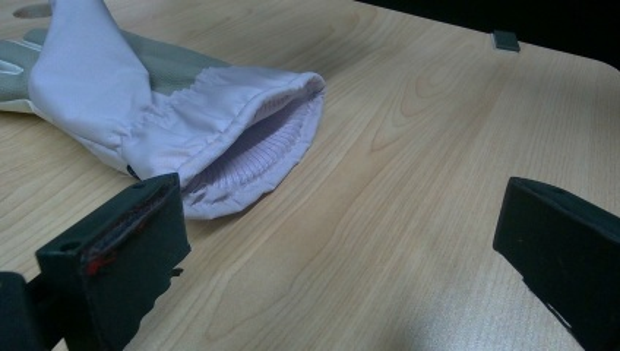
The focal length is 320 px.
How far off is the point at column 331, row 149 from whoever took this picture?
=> ~0.19 meters
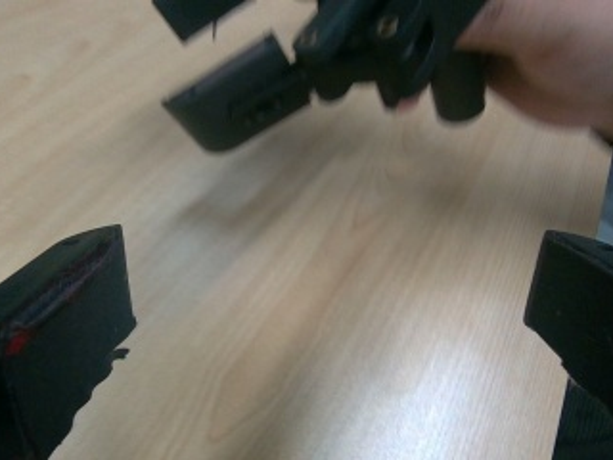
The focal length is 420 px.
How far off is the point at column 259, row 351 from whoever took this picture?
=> ~0.18 meters
